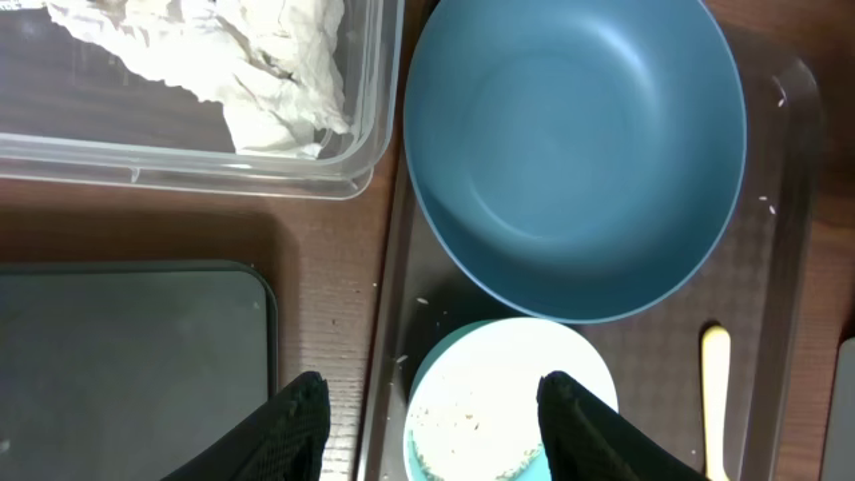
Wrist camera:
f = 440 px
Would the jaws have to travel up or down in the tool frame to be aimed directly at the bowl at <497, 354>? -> down
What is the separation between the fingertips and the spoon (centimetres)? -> 29.5
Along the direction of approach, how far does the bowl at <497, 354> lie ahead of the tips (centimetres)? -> 12.6
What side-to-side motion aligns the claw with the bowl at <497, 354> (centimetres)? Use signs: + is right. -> 3.9
